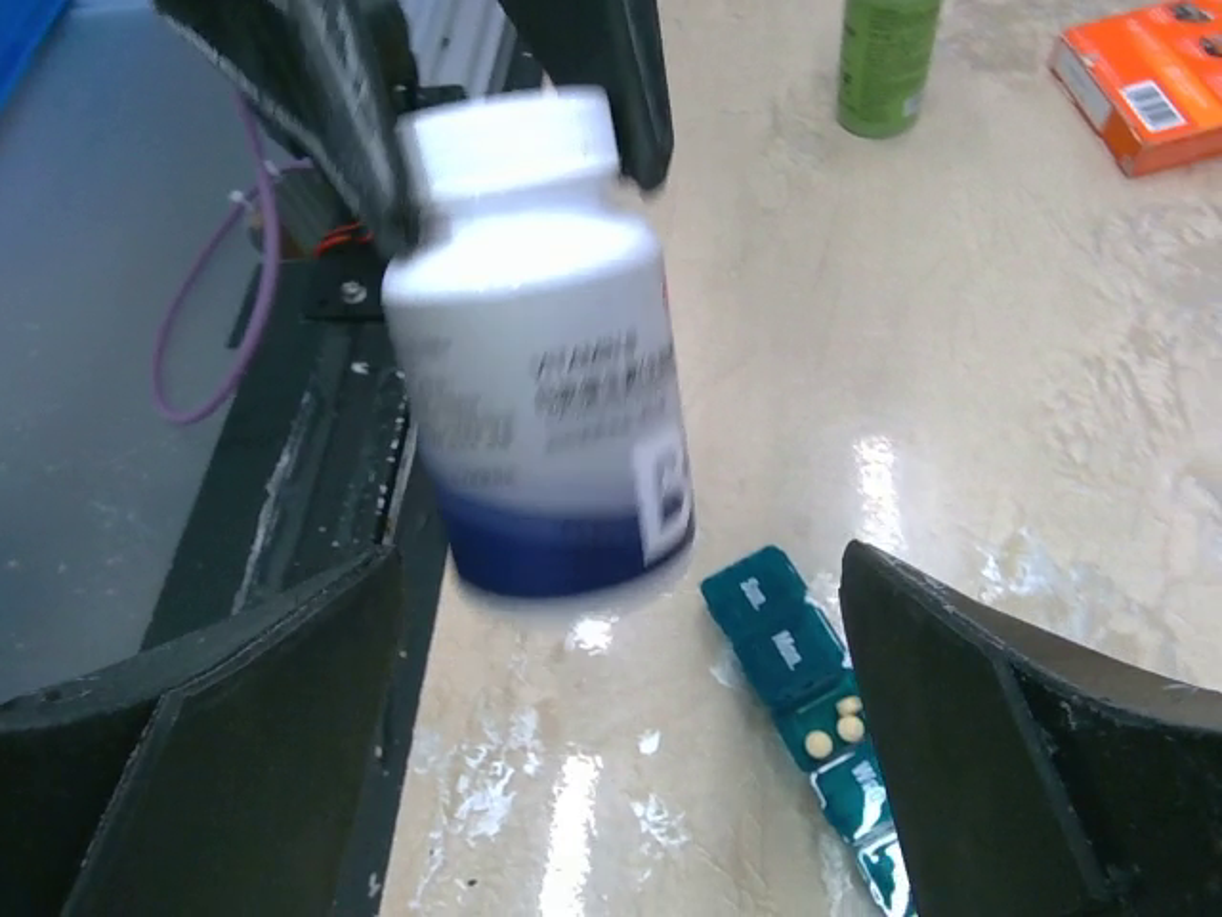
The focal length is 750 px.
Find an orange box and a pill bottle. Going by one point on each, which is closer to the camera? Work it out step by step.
Orange box: at (1138, 71), depth ≈ 40.1 cm
Pill bottle: at (527, 314), depth ≈ 11.1 cm
Compare the depths: 11.1 < 40.1
Closer: pill bottle
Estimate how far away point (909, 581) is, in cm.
12.0
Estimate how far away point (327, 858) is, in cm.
11.2
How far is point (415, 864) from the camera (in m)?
0.312
